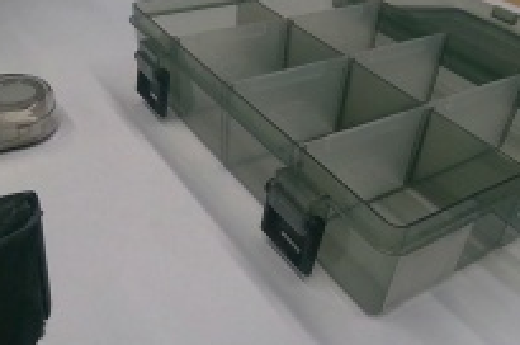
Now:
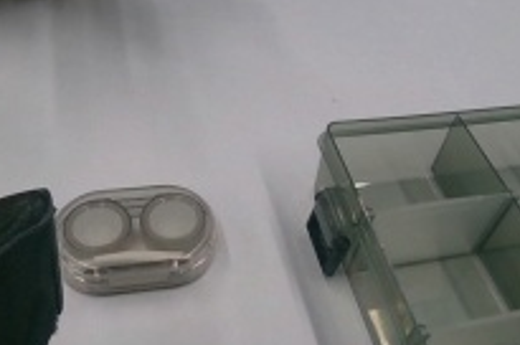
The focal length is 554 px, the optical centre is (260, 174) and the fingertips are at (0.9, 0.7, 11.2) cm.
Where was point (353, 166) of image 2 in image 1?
[165, 25]
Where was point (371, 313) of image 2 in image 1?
[210, 139]
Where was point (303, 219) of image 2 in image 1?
[132, 87]
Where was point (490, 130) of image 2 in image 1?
[272, 2]
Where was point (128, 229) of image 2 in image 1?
out of view
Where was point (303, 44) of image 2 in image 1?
[115, 1]
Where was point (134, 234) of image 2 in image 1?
out of view
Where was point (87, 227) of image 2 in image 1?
out of view
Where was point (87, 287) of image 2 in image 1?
out of view
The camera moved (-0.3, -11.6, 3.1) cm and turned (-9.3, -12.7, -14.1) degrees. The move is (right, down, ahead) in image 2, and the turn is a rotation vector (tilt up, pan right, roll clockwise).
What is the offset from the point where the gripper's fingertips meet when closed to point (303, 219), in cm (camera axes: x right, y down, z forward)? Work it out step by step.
In image 1: (132, 87)
Lens distortion: small
Without the rotation = (132, 87) rotated by (9.3, 12.7, 14.1) degrees = (290, -19)
Shift in y = -19 - 219 = -238 px
Pixels from centre = -19 - 174 = -193 px
Depth = (focal length · move down - pixels from centre · move ahead) / shift = (554 · (-11.6) - (-193) · 3.1) / (-238) = (-6426.4 - (-598.3)) / (-238) = -5828.1 / (-238) = 24.5 cm
Right of the camera = (x - centre x) · depth / focal length = (303 - 260) · 24.5 / 554 = 1.9 cm
Down from the camera = (y - centre y) · depth / focal length = (219 - 174) · 24.5 / 554 = 2.0 cm
From the fingertips = (right, down, depth) - fingertips = (1.9, 2.0, 24.5) - (0.9, 0.7, 11.2) = (1.0, 1.3, 13.3) cm
Would the fingertips close on that exact spot? no
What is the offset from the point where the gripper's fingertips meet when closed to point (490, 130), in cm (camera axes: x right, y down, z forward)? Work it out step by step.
In image 1: (272, 2)
Lens distortion: small
Without the rotation = (272, 2) rotated by (9.3, 12.7, 14.1) degrees = (461, -86)
Shift in y = -86 - 130 = -216 px
Pixels from centre = -86 - 174 = -260 px
Depth = (focal length · move down - pixels from centre · move ahead) / shift = (554 · (-11.6) - (-260) · 3.1) / (-216) = (-6426.4 - (-806)) / (-216) = -5620.4 / (-216) = 26.0 cm
Right of the camera = (x - centre x) · depth / focal length = (490 - 260) · 26.0 / 554 = 10.8 cm
Down from the camera = (y - centre y) · depth / focal length = (130 - 174) · 26.0 / 554 = -2.1 cm
From the fingertips = (right, down, depth) - fingertips = (10.8, -2.1, 26.0) - (0.9, 0.7, 11.2) = (9.9, -2.8, 14.8) cm
Would the fingertips close on that exact spot? no
